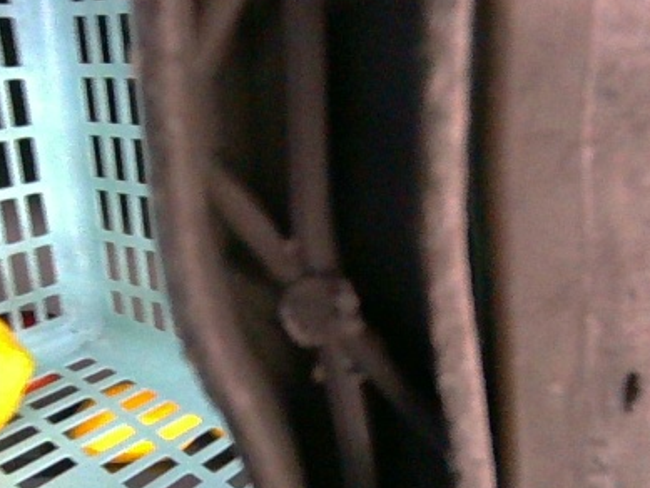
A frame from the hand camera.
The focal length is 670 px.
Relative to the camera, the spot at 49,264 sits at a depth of 0.348 m.
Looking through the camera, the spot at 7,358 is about 0.275 m away.
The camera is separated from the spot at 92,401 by 0.312 m.
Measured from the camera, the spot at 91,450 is 0.282 m away.
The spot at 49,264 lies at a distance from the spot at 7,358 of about 0.082 m.
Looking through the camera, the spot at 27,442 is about 0.287 m away.
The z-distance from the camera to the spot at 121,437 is 0.290 m.
